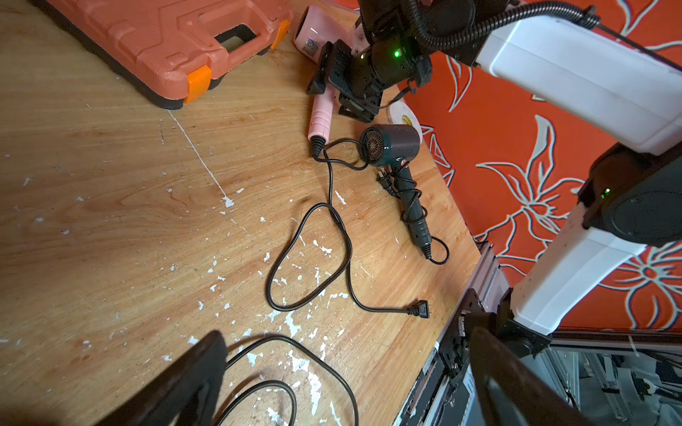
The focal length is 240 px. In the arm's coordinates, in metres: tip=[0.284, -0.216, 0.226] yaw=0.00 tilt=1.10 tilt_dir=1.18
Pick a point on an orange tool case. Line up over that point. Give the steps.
Orange tool case: pixel (162, 42)
Where the gripper would land: (221, 343)
Gap right in the picture ≈ -0.132 m
Gap up in the picture ≈ 0.258 m
Picture right, in the arm's axes = (cos(yaw), sin(yaw)) = (cos(0.00), sin(0.00)) = (1.000, 0.000)
Picture up, in the arm's axes = (-sin(yaw), cos(yaw)) = (0.000, 1.000)
Move = gap right × picture right + gap up × picture up = -0.132 × (1.000, 0.000) + 0.258 × (0.000, 1.000) = (-0.132, 0.258) m
Target = tip + move = (0.284, -0.216) + (-0.132, 0.258) = (0.152, 0.042) m
Length of the move = √((-0.132)² + 0.258²) = 0.290 m
Lined up to begin with (within 0.02 m)? 0.290 ≥ 0.02, so no
